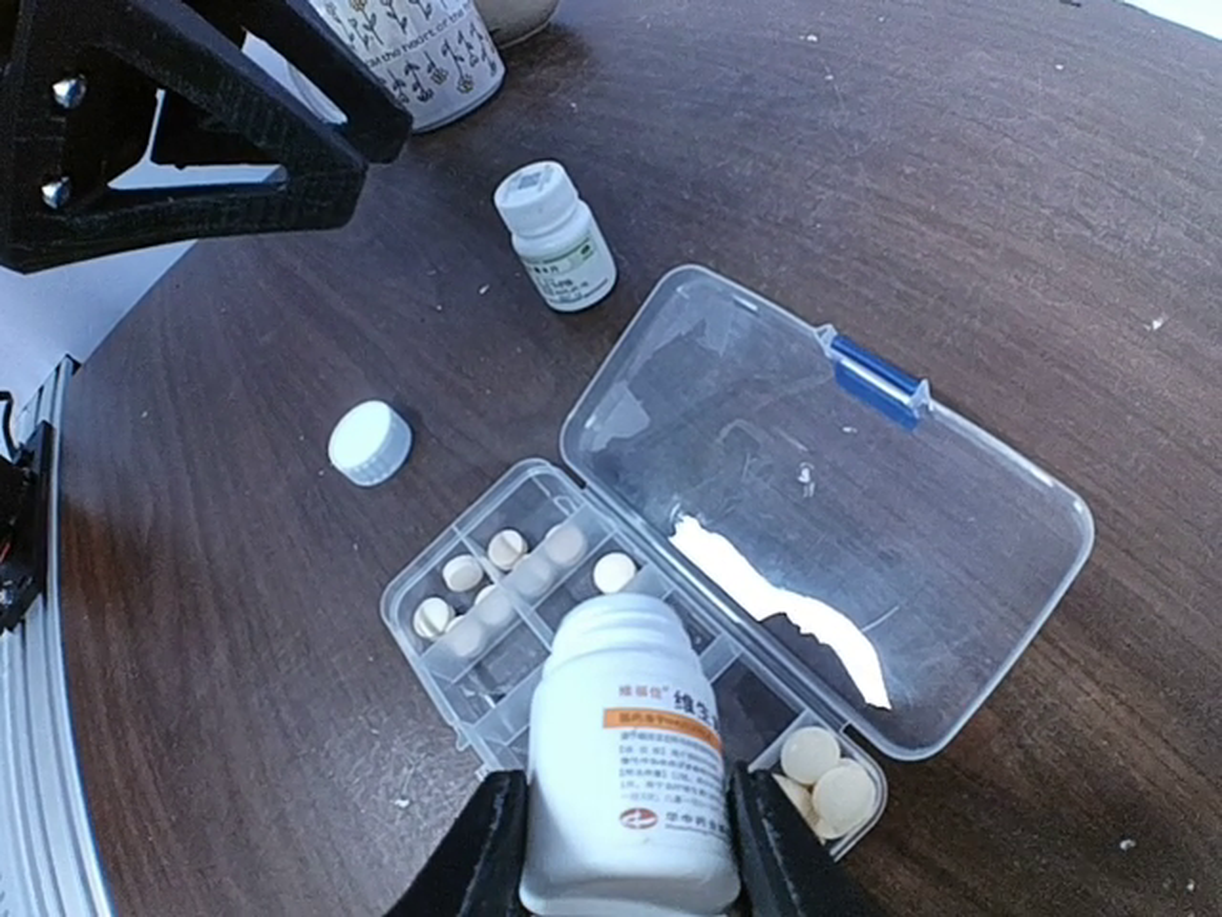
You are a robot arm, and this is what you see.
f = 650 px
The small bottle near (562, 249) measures three centimetres across.
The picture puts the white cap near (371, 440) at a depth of twenty-two centimetres.
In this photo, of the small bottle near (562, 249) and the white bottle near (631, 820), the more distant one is the small bottle.
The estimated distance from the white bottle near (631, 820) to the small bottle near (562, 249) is eighteen centimetres.
